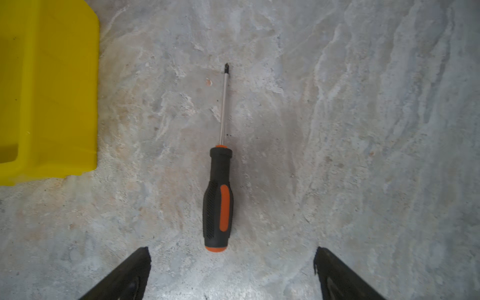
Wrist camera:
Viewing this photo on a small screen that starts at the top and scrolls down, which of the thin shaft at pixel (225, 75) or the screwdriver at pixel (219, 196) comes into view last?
The screwdriver

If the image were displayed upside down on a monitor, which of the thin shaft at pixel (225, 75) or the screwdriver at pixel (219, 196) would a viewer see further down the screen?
The thin shaft

